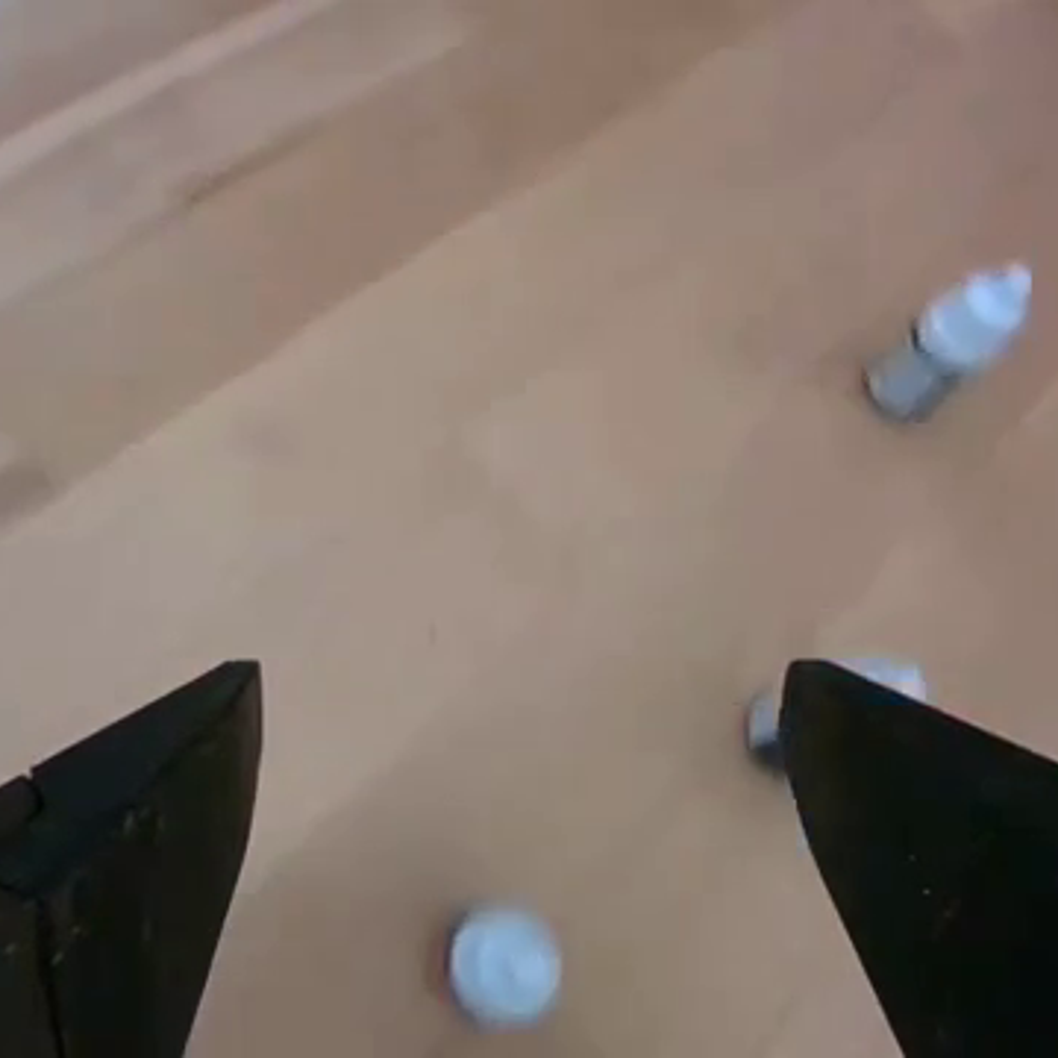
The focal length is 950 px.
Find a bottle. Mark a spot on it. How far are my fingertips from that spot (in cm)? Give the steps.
Where the fingertips would meet: pixel (493, 705), depth ≈ 11.0 cm
Bottle: pixel (968, 324), depth ≈ 22.6 cm
Ahead = object depth - fingertip depth = 22.6 - 11.0 = 11.6 cm
Right of the fingertips ≈ 12.5 cm
Down from the fingertips ≈ -7.0 cm
Distance = √(ahead² + right² + down²) = √(11.6² + 12.5² + (-7.0)²) = 18.4 cm
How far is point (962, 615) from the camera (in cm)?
24.5
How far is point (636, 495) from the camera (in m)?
0.242
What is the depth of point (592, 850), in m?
0.208
